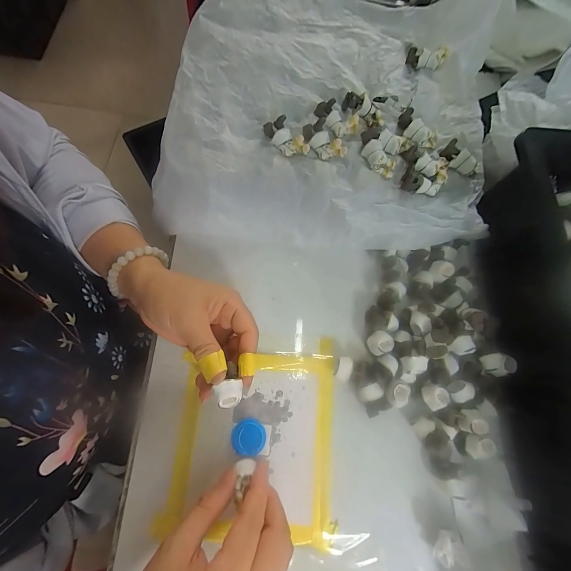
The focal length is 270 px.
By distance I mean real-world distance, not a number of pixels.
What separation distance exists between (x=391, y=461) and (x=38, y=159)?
429 mm

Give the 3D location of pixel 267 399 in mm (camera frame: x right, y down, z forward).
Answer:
(-17, 105, 255)

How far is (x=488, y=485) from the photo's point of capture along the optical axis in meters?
0.246

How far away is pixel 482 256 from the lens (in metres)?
0.289

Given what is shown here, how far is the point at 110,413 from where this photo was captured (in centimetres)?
25.9

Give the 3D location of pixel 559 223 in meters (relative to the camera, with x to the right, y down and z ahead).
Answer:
(0.261, -0.059, 0.262)

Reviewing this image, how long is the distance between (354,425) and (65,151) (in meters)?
0.395

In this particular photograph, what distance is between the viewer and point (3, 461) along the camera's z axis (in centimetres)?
17.1

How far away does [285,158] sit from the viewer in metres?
0.296

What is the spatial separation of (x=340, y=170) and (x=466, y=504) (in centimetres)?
33.4

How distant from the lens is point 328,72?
15.20 inches

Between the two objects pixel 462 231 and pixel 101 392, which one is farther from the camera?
pixel 462 231

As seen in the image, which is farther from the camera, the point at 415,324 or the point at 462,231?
the point at 462,231

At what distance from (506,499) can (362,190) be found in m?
0.314

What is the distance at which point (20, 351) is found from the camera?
18.5 cm

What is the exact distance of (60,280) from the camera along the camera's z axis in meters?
0.221

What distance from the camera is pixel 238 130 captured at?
0.980 feet

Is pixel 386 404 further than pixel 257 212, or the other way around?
pixel 257 212

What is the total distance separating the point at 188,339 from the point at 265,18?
390 mm

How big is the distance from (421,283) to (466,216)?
0.089 m

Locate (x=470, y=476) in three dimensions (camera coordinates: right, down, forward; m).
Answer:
(0.165, 0.171, 0.246)
